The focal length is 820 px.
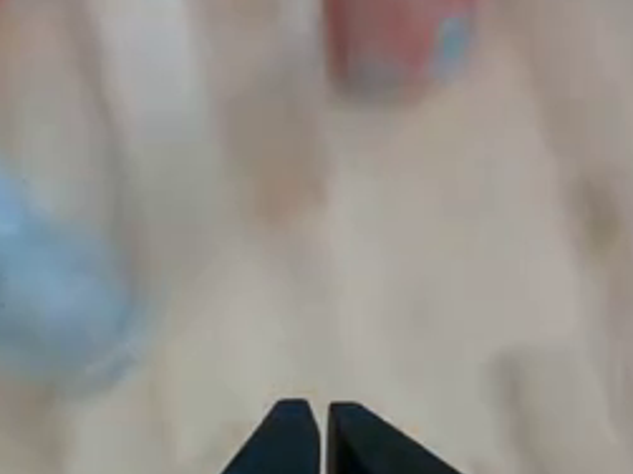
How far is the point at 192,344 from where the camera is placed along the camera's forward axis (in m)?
0.343

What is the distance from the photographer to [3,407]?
0.341 metres

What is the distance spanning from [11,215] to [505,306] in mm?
198

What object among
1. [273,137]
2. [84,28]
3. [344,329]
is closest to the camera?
[344,329]

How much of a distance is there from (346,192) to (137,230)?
94 mm

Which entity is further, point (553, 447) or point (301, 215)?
point (301, 215)

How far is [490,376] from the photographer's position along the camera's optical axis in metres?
0.326

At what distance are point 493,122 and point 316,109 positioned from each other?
7.7 centimetres

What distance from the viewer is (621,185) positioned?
0.348 metres

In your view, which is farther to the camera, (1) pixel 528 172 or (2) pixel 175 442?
(1) pixel 528 172

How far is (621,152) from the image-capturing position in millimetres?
353

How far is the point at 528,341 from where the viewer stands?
329mm

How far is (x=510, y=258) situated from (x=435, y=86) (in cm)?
8.4

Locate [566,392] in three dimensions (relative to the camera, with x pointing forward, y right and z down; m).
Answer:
(0.321, 0.096, 0.060)

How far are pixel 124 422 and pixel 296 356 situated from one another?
0.252ft

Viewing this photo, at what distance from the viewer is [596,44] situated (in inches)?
14.60

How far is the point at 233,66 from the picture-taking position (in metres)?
0.387

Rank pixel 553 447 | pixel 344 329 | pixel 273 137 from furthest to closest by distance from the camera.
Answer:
pixel 273 137, pixel 344 329, pixel 553 447

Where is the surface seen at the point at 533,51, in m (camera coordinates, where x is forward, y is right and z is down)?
(0.373, 0.094, -0.080)

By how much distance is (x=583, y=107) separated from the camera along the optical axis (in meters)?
0.362

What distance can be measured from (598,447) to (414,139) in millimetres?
147

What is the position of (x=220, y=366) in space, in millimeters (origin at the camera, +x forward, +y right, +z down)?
(338, -40, 54)

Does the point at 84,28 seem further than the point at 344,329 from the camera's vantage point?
Yes
